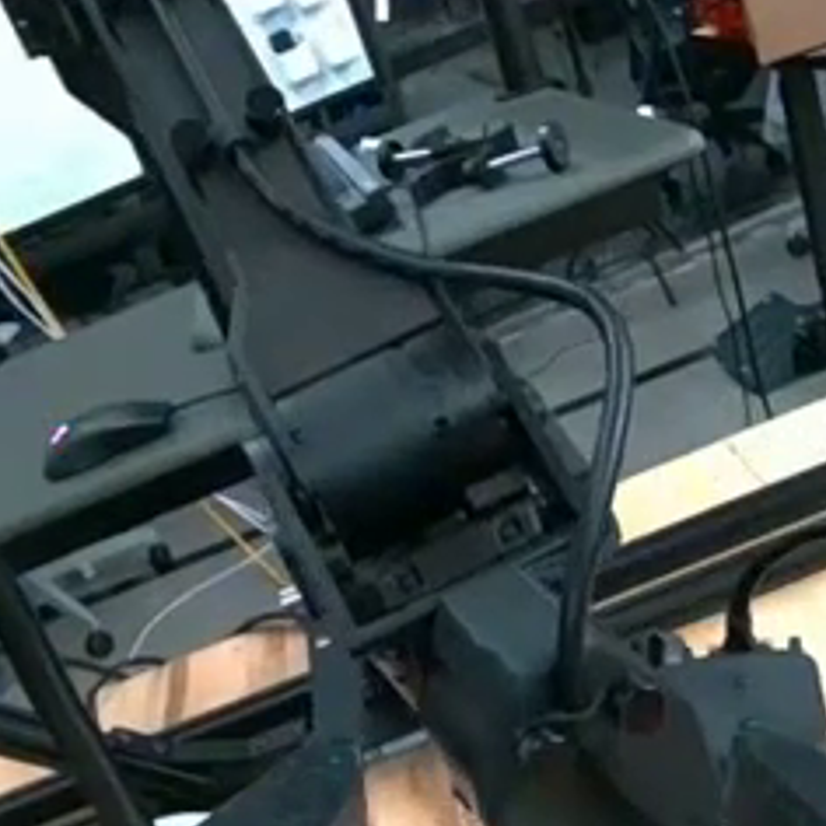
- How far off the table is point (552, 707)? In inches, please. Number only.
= 8.1
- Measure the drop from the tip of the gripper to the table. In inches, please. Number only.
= 11.7
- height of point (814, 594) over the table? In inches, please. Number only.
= 0.0
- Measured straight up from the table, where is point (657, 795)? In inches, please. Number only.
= 7.2
